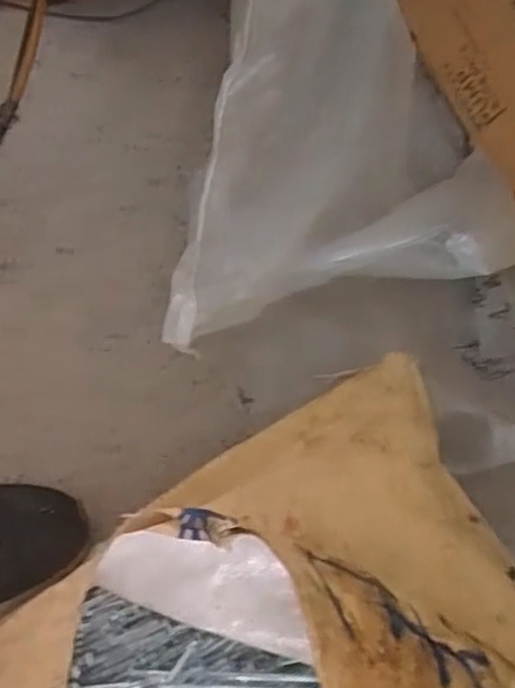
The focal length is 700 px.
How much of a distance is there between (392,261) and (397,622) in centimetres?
36.4

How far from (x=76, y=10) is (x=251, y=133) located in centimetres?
35.2

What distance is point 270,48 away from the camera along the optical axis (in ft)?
2.181

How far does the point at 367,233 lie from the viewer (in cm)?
65.1

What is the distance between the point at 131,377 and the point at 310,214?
9.33 inches

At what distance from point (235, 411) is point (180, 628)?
22.7cm

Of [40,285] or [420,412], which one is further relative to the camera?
[40,285]

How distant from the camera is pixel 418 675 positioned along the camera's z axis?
369mm

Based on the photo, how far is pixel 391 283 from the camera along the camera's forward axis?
68.7 cm

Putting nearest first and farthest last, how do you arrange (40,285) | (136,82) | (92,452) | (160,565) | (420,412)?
(160,565)
(420,412)
(92,452)
(40,285)
(136,82)

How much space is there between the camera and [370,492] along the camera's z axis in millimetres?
511

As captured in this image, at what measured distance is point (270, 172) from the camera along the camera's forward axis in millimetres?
638

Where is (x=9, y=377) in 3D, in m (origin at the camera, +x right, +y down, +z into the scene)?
(-0.245, 0.033, 0.679)

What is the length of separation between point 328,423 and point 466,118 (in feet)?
1.352

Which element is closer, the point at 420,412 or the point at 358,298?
the point at 420,412

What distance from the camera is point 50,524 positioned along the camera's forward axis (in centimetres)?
58.0

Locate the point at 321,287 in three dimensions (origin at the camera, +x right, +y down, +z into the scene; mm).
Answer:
(62, -56, 682)

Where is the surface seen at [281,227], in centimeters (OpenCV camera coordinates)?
(2.1, -10.4, 61.7)

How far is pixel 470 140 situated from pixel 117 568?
0.581 meters

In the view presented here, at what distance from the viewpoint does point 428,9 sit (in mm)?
813

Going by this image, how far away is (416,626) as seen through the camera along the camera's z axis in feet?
1.290

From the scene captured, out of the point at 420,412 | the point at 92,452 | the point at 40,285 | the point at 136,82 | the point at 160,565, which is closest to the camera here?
the point at 160,565

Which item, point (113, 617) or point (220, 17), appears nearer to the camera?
point (113, 617)
